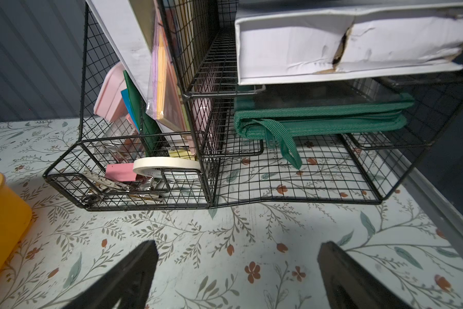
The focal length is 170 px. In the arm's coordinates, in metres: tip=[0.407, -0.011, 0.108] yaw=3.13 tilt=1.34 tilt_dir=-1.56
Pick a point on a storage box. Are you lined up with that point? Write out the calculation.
Storage box: pixel (347, 40)
Spot straight below the gripper: (247, 300)
Error right in the image ≈ 0.082 m
Error up in the image ≈ 0.105 m
Image right, in the arm's axes = (cos(yaw), sin(yaw)) = (cos(3.13), sin(3.13)) = (-1.000, 0.012)
Image up, in the arm's axes = (-sin(yaw), cos(yaw)) = (-0.012, -1.000)
Move = error right × image right + error up × image up = 0.082 × (-1.000, 0.012) + 0.105 × (-0.012, -1.000) = (-0.083, -0.104) m
Target = tip + move = (0.407, -0.011) + (-0.083, -0.104) = (0.324, -0.115) m
Distance to move = √((-0.083)² + (-0.104)²) = 0.133 m
Lined up (within 0.02 m)? 0.133 ≥ 0.02, so no
